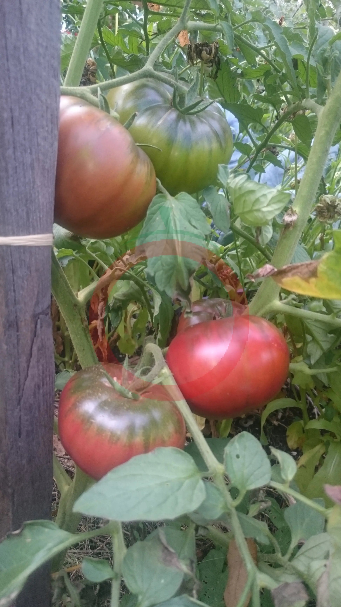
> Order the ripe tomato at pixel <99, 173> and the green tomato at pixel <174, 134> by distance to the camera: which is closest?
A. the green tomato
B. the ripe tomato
B
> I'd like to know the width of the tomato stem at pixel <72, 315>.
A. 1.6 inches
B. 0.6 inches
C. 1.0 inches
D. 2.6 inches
B
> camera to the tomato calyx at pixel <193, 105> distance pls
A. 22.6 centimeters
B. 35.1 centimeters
B
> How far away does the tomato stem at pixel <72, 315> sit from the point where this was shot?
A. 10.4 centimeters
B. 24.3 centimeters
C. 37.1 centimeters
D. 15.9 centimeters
C
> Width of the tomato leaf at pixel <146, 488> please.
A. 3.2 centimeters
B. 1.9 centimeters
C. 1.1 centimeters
A
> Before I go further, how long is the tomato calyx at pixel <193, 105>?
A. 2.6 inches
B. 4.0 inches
A
